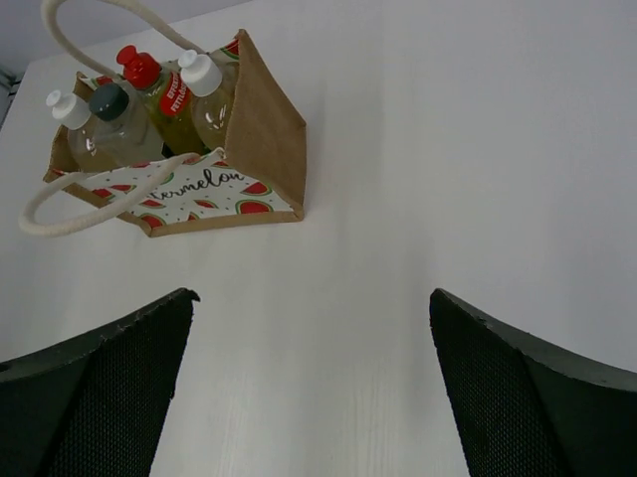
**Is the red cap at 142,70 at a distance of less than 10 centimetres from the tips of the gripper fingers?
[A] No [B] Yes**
A

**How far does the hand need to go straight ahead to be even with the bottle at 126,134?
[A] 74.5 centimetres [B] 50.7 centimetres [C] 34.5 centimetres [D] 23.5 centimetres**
D

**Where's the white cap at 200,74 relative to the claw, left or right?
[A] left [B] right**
A

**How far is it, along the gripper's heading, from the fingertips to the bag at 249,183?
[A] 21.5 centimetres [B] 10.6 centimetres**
A

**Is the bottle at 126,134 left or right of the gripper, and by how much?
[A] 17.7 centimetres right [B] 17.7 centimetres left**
B

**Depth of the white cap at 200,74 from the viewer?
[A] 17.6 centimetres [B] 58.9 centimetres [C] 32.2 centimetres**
C

